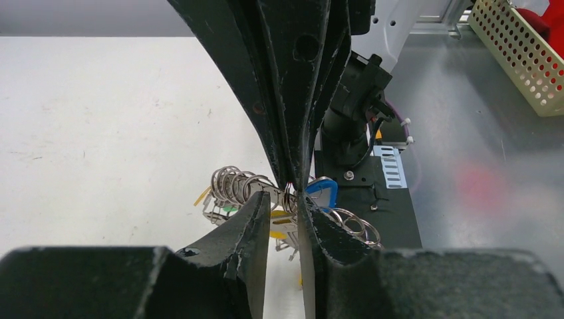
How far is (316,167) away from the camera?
407 mm

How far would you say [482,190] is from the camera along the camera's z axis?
0.400 m

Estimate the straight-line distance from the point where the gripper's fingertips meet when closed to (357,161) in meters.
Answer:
0.275

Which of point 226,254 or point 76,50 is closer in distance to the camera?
point 226,254

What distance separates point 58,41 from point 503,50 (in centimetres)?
83.0

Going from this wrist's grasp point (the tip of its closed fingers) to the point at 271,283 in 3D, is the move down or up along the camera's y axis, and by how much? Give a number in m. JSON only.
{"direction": "down", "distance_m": 0.124}

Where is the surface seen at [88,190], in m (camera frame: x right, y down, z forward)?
(-0.270, 0.039, 0.393)

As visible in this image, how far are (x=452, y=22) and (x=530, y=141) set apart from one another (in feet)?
0.940

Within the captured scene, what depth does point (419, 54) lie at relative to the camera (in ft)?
1.796

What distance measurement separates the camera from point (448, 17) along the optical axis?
1.883 feet

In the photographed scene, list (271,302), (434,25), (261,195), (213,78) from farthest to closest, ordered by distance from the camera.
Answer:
(434,25) → (213,78) → (271,302) → (261,195)

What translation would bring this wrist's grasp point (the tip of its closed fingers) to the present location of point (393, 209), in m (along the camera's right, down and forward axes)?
(0.143, 0.044, 0.229)

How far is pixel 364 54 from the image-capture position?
1.039 feet

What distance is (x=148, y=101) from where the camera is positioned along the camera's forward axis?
0.475 m

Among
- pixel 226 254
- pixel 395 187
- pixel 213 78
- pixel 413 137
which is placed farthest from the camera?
pixel 213 78

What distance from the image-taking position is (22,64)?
518 millimetres

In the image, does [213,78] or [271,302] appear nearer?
[271,302]

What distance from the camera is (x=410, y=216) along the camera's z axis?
375 millimetres

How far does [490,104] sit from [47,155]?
2.310 ft

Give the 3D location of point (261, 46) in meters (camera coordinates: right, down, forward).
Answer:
(-0.008, -0.039, 0.097)

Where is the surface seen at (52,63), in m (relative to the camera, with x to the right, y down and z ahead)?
(-0.424, -0.180, 0.520)

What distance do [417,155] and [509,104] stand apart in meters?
0.210

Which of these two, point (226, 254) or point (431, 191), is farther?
point (431, 191)

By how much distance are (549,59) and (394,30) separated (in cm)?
31.7

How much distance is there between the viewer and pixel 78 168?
1.342ft

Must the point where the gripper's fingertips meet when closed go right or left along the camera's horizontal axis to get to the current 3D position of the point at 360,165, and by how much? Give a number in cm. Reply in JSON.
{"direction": "right", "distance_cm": 10.6}

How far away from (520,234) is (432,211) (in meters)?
0.111
